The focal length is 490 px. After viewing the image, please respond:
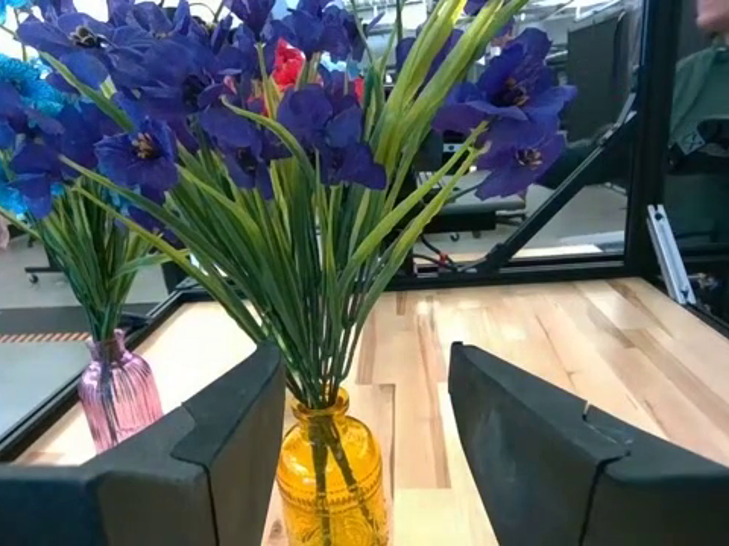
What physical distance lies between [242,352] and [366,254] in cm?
47.5

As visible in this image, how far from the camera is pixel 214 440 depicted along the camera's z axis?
2.45 inches

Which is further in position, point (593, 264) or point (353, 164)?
point (593, 264)

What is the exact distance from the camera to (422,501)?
0.370m

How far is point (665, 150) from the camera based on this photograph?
0.705m

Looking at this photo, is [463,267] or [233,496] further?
[463,267]

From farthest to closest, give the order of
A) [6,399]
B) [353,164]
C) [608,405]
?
[6,399] > [608,405] > [353,164]

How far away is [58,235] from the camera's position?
319mm

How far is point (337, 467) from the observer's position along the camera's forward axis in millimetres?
257

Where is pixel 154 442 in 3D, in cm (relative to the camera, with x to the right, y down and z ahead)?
(-2.7, 2.2, 6.1)

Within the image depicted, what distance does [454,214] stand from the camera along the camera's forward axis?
1.067m

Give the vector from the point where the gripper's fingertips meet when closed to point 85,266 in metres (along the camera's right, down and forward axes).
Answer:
(-0.199, -0.025, 0.223)

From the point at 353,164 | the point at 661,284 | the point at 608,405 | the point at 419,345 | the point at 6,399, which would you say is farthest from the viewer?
the point at 6,399

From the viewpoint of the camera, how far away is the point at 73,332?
2.862m

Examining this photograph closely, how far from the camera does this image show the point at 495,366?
0.305 feet

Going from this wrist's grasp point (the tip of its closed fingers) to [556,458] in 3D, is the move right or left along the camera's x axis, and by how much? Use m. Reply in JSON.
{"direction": "right", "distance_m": 0.025}

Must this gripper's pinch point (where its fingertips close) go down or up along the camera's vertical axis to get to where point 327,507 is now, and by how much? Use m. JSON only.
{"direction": "down", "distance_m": 0.103}

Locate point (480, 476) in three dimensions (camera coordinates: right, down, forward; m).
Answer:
(0.021, 0.038, 0.092)

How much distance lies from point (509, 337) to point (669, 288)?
0.828ft

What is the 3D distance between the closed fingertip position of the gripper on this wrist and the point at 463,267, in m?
0.696

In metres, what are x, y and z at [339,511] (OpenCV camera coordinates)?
(-0.014, 0.126, 0.257)

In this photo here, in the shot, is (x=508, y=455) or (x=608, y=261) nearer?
(x=508, y=455)

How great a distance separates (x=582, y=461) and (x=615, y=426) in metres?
0.011

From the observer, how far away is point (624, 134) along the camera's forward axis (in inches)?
28.01

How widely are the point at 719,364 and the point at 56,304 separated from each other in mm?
3828

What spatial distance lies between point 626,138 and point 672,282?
0.207 metres

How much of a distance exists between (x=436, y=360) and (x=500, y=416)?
0.498 m
